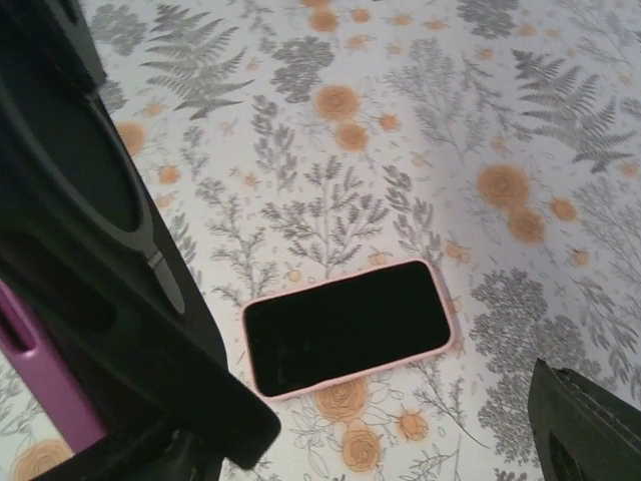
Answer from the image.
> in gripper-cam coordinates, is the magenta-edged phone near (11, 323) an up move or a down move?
Up.
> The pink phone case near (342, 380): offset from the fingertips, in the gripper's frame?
32 mm to the left, 147 mm down and 163 mm forward.
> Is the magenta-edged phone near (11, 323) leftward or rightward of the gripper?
Left.
